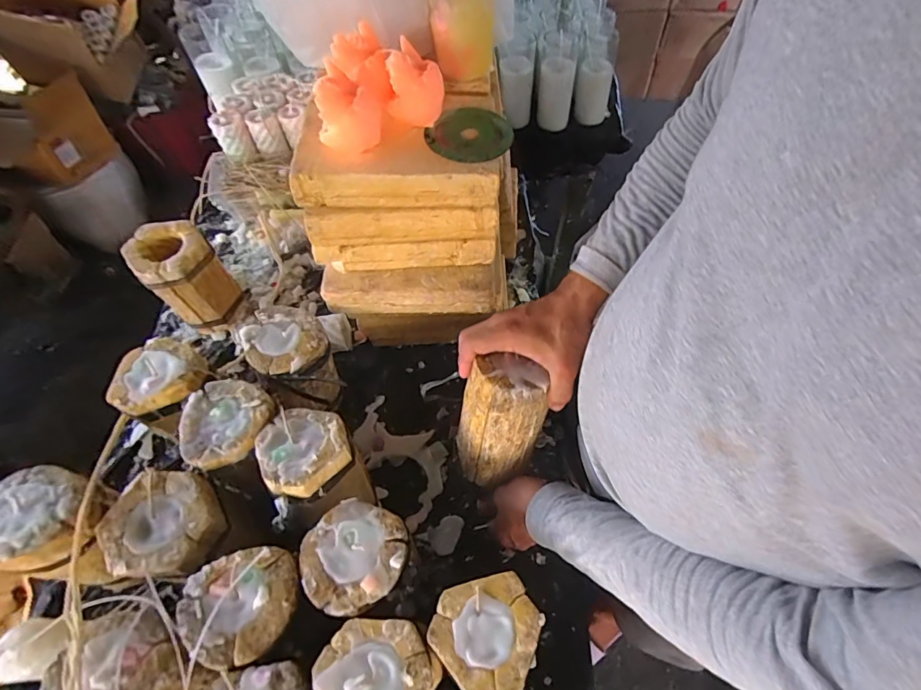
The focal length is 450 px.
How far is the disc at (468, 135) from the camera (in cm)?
49.7
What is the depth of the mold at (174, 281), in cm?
65.3
